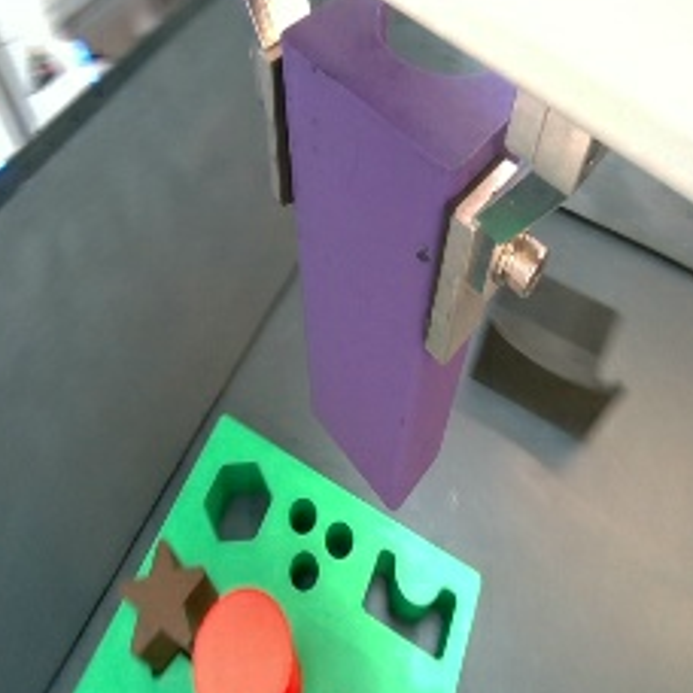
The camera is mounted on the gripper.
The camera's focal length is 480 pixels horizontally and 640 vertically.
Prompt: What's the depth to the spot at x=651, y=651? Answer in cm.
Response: 38.4

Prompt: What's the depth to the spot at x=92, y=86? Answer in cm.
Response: 42.6

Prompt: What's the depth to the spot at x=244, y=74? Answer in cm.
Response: 49.6

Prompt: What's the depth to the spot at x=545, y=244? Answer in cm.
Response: 57.0

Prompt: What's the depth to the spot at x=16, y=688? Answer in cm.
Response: 33.9

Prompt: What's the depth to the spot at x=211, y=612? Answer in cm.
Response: 24.4

